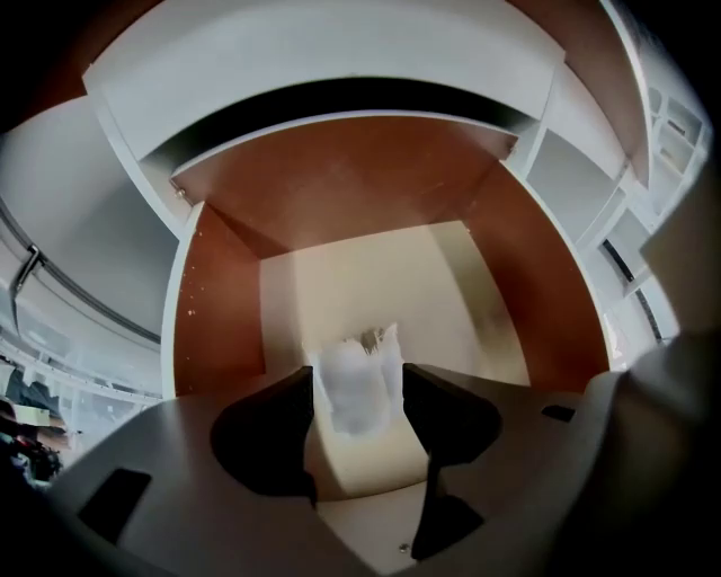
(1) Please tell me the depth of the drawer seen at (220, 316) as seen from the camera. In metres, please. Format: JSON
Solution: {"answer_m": 0.102}
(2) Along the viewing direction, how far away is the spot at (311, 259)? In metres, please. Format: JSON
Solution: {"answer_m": 0.187}
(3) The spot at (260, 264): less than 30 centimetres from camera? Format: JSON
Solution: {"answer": true}
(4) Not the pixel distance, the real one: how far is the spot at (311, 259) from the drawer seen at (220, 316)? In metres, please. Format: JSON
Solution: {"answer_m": 0.110}
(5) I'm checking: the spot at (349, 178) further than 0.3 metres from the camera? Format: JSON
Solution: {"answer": false}
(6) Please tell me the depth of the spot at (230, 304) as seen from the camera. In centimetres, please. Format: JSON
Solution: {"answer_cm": 11.6}
